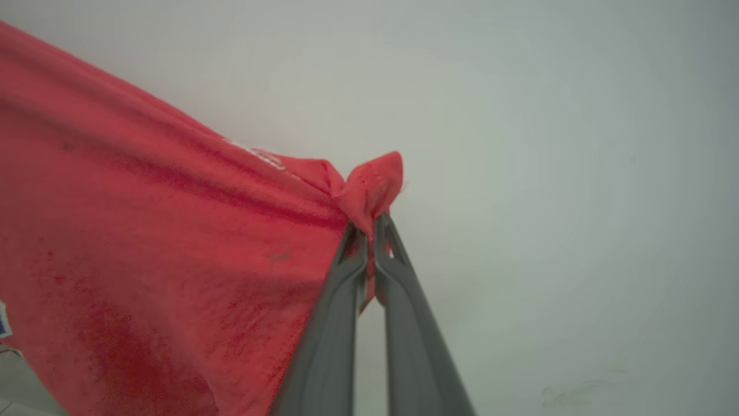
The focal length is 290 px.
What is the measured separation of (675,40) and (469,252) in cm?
25.5

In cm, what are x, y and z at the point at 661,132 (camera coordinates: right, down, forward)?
(23.6, -5.8, 21.6)

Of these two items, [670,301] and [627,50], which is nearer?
[627,50]

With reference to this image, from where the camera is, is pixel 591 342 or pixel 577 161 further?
pixel 591 342

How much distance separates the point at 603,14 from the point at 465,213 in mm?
215

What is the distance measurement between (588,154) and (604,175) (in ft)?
0.082

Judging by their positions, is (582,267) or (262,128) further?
(582,267)

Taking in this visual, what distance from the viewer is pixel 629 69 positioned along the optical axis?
0.230m

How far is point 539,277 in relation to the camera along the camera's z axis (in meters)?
0.264

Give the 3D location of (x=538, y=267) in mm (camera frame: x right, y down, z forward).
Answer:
(159, 58, 260)

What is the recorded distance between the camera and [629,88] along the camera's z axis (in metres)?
0.222

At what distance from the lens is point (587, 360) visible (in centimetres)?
30.5

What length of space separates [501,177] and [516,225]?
0.048 meters

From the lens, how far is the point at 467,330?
291 mm

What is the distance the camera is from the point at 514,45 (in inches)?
8.45

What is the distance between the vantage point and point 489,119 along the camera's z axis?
21.3 cm

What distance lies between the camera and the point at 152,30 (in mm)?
193

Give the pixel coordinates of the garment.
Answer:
(174, 248)
